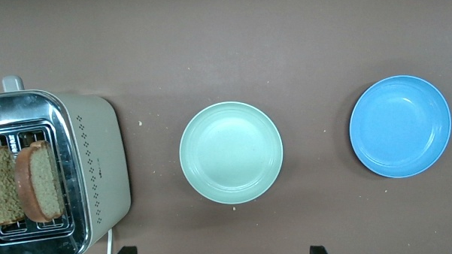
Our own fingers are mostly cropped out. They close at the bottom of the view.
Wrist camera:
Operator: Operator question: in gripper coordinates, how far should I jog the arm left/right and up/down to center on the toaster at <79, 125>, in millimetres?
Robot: Left 231mm / up 63mm
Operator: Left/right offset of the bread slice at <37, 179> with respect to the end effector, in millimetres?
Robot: Left 254mm
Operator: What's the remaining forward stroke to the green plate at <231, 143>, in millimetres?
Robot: Roughly 416mm
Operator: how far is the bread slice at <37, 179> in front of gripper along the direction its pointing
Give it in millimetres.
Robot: Roughly 207mm
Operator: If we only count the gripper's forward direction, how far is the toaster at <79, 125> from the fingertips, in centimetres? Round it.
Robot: Roughly 27cm
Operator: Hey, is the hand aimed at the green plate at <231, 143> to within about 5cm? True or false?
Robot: True
